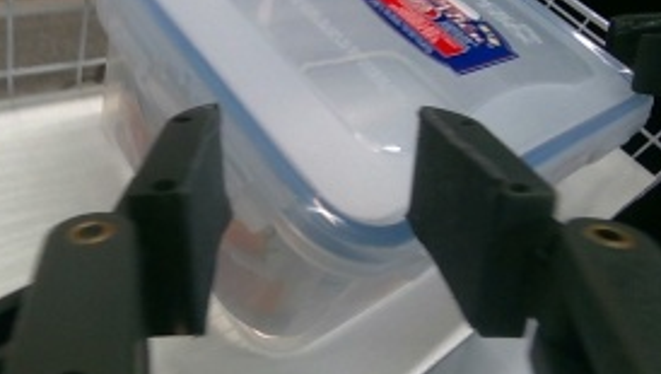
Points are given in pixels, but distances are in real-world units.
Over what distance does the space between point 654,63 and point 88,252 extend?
0.745 ft

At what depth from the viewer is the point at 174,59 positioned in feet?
0.43

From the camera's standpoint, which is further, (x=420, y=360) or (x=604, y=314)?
(x=420, y=360)

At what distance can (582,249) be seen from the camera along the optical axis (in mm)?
72

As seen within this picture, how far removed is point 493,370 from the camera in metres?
0.45

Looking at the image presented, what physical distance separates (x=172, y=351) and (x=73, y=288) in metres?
0.30

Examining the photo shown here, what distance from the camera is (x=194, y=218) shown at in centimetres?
8.1

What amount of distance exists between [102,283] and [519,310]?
6.4 cm

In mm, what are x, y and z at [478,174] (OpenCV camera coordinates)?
(24, -2, 86)

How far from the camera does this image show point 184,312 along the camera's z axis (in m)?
0.08

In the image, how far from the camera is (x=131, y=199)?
0.08 m

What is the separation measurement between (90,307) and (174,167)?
3.1 centimetres

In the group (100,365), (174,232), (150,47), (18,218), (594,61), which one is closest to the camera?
(100,365)

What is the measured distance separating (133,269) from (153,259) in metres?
0.01

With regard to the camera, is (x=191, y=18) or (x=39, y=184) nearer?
(x=191, y=18)

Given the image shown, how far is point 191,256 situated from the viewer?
0.08m

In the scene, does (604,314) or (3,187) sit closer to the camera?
(604,314)

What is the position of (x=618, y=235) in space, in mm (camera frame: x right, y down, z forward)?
(39, 6, 75)

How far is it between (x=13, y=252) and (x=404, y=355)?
29.1 centimetres

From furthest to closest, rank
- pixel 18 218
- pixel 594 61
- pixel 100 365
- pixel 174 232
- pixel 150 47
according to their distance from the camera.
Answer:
pixel 18 218
pixel 594 61
pixel 150 47
pixel 174 232
pixel 100 365

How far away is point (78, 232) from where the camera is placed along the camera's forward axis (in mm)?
73

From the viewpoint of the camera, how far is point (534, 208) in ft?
0.26

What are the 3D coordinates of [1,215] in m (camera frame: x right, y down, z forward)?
(-0.237, 0.021, 0.357)
